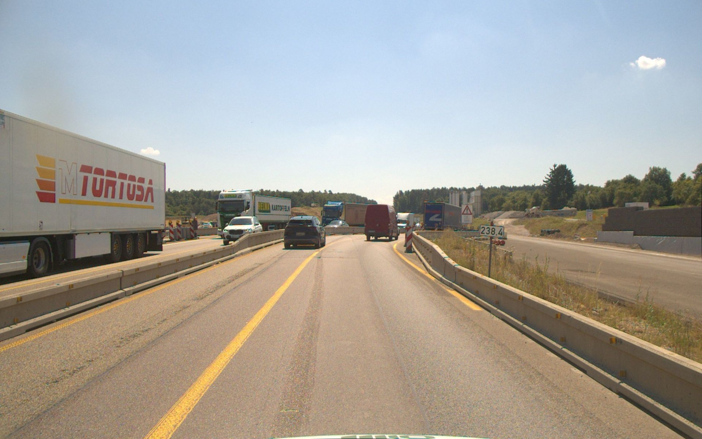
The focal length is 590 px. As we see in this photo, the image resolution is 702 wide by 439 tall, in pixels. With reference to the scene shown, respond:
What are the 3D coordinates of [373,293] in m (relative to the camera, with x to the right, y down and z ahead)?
(0.35, 1.51, 12.08)

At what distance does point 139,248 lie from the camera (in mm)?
24272

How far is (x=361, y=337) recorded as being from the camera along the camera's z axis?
7675 mm

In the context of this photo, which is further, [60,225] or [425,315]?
[60,225]

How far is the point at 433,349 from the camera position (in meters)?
6.93

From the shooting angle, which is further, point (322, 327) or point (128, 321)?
point (128, 321)

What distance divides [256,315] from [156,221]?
60.2 feet

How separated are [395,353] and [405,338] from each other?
0.84m

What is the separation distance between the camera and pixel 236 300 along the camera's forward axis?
36.0ft

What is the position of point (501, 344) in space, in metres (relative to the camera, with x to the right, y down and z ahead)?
(1.80, 1.52, 7.31)

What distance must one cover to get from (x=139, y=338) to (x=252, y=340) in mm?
1483

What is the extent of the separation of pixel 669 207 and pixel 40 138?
67205mm

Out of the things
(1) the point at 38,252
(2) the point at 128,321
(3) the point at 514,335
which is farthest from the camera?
(1) the point at 38,252

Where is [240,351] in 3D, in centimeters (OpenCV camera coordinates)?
(-133, 147, 675)

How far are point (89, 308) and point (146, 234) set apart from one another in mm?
15514

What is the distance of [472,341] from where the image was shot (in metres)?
7.54

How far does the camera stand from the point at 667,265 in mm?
42885

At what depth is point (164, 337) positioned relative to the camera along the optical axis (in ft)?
24.9

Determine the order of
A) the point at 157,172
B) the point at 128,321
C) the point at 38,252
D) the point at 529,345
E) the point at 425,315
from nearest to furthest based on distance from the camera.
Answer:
the point at 529,345
the point at 128,321
the point at 425,315
the point at 38,252
the point at 157,172

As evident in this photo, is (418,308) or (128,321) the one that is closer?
(128,321)

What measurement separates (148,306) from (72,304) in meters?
1.22

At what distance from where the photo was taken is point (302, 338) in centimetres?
749

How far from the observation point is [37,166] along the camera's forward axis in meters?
15.8
